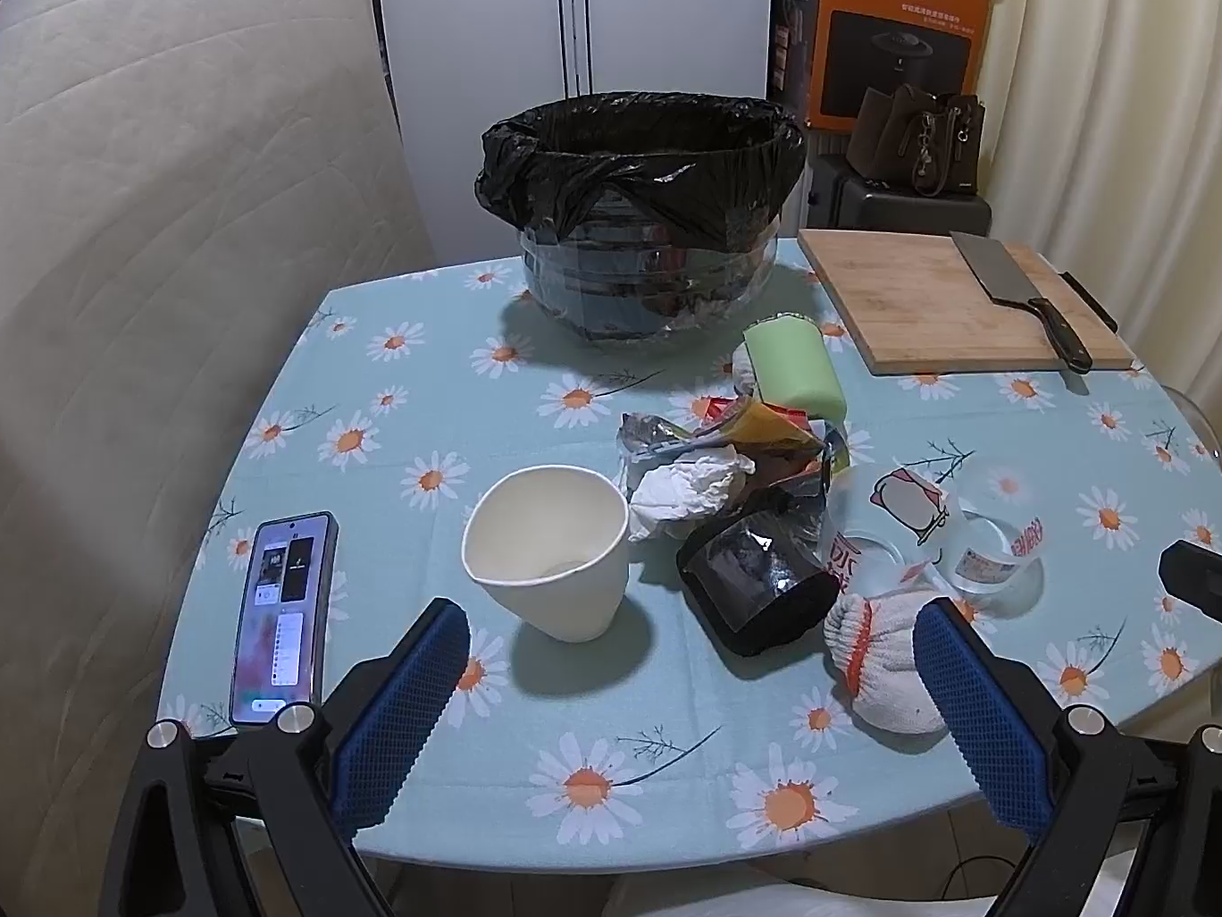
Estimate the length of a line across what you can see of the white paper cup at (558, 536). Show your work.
Physical span ≈ 8.3 cm
Opposite edges: (515, 616), (594, 471)
Span in the image = √((594 − 515)² + (616 − 471)²) = 165 px
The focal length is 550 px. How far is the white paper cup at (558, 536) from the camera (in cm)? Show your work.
Distance from the camera = focal length × physical span / span in the image = 550 × 8.3 / 165 = 27.7 cm
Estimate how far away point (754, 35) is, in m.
1.119
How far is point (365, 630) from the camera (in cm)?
29.4
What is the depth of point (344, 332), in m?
0.508
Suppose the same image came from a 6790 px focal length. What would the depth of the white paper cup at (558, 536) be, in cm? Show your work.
Distance from the camera = focal length × physical span / span in the image = 6790 × 8.3 / 165 = 341.6 cm
